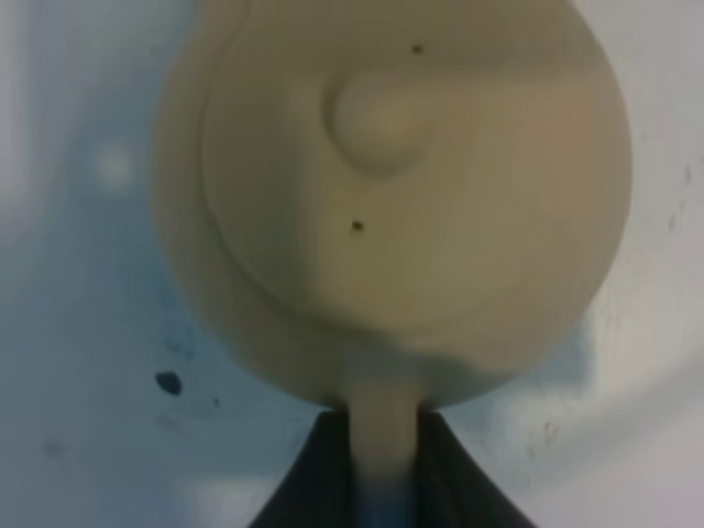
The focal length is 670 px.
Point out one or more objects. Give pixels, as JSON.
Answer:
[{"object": "teapot", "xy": [396, 187]}]

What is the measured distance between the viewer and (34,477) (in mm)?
183
